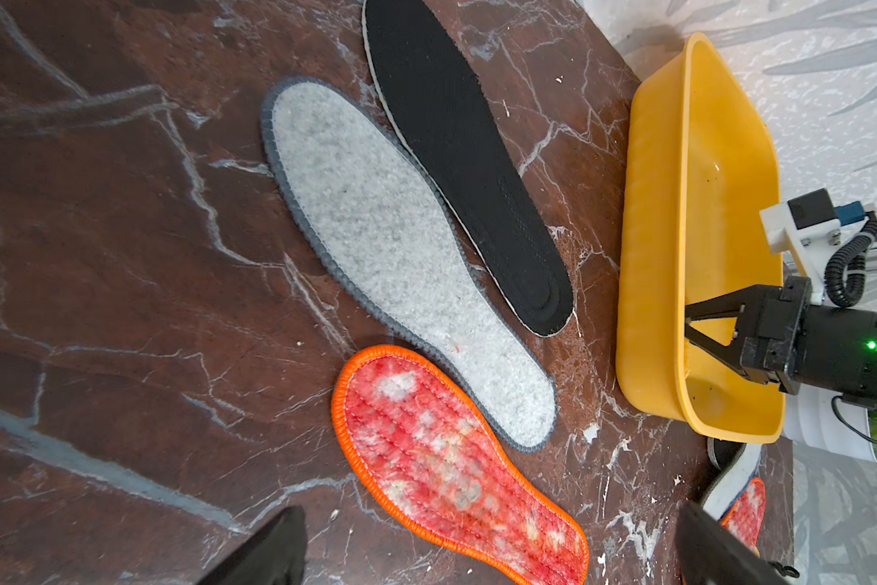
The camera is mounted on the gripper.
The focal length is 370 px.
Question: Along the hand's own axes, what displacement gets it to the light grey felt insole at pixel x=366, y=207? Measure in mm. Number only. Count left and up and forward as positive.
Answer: (+70, +46, +145)

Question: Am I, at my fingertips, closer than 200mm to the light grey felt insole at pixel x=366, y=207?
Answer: Yes

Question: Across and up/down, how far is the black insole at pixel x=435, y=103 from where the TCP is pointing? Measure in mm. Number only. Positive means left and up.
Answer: (+37, +96)

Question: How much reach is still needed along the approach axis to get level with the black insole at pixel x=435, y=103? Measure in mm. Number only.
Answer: 207

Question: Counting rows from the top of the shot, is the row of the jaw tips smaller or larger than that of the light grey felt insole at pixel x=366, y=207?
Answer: Larger

